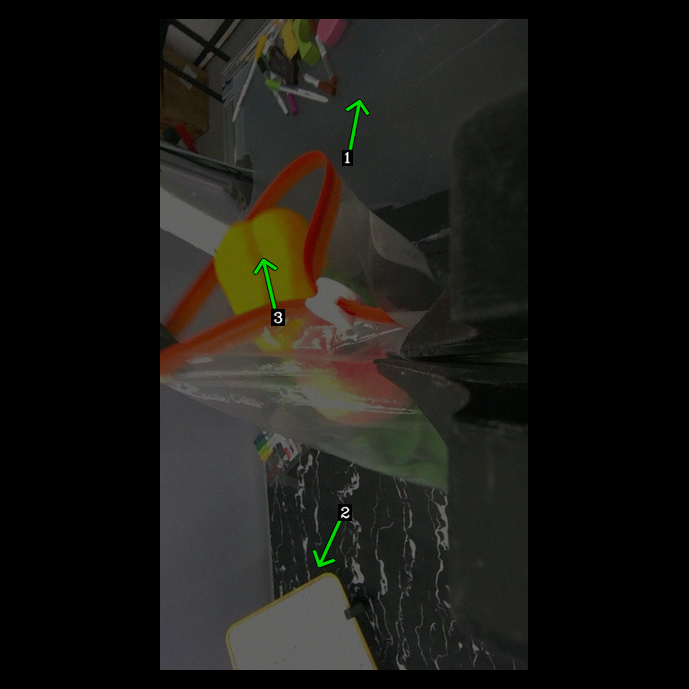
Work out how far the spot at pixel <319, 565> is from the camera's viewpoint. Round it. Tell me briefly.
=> Depth: 0.61 meters.
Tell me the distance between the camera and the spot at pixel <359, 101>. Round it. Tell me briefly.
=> 0.54 meters from the camera.
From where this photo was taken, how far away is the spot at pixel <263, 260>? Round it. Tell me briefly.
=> It's roughly 0.21 meters from the lens.
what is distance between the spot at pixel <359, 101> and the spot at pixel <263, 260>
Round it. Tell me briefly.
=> Around 0.47 meters, point to point.
